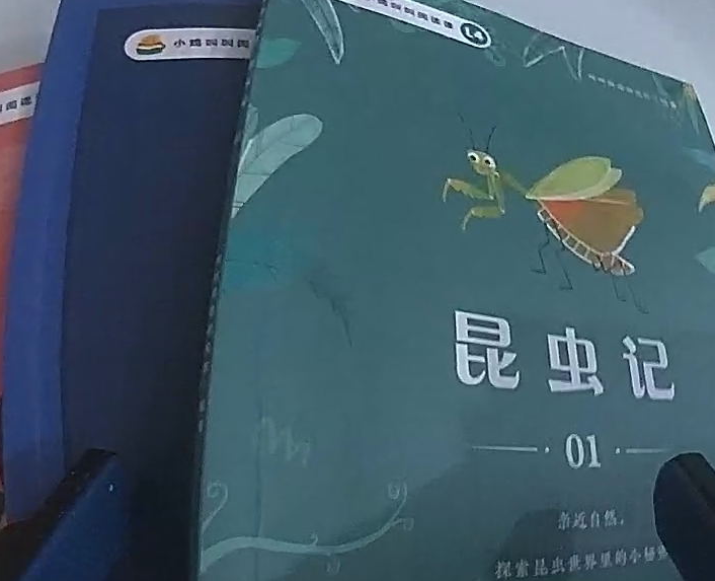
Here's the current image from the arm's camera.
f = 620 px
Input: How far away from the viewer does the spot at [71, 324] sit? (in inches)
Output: 4.8
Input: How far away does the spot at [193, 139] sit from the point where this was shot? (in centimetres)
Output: 14.6
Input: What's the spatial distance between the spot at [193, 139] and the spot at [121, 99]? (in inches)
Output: 0.9
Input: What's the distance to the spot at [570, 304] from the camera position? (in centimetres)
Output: 14.8
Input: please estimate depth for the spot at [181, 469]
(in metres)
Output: 0.116
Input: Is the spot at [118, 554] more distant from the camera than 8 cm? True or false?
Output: True.
